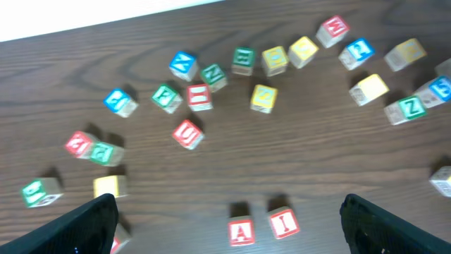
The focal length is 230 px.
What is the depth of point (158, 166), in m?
0.346
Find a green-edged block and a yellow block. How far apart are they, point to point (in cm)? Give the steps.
Green-edged block: pixel (411, 105), depth ≈ 31.2 cm
Yellow block: pixel (265, 92), depth ≈ 32.6 cm
Difference in the image plane ≈ 20.0 cm
Depth difference = 32.6 - 31.2 = 1.4 cm
Distance = √(difference in the image plane² + depth difference²) = √(20.0² + 1.4²) = 20.0 cm
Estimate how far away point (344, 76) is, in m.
0.358
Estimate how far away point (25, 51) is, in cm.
40.4
